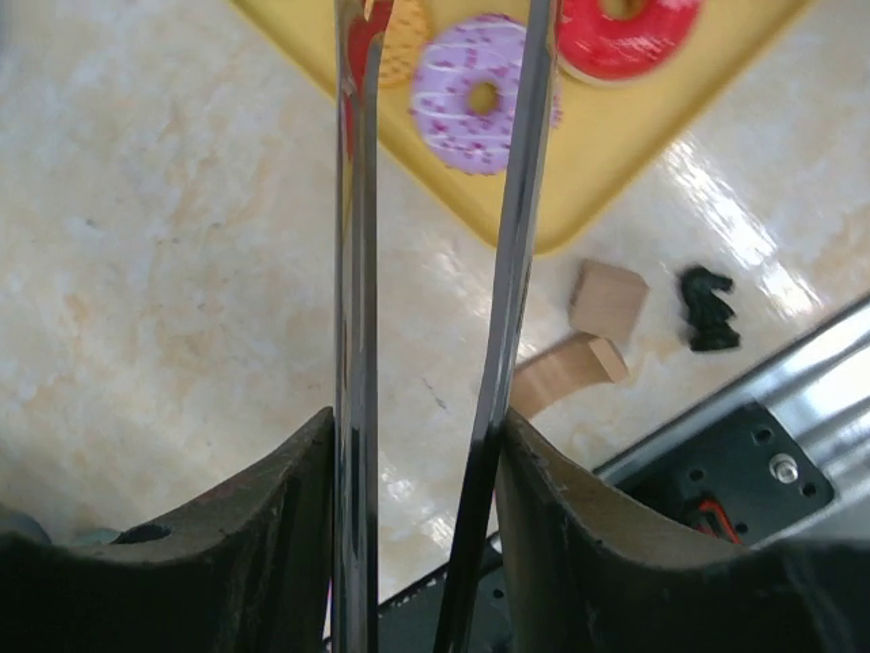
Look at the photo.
Compared with the jaws, the yellow tray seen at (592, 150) is off to the right.
The horizontal offset in the image from the tool tip to the purple doughnut is 26 mm right.
The Euclidean distance from the gripper fingertips to the metal rail is 256 mm.
The black chess knight is located 198 mm from the end effector's fingertips.
Looking down the gripper's axis, the fingertips are behind the yellow tray by 171 mm.
In the gripper's forward direction, the gap from the tips to the purple doughnut measures 175 mm.
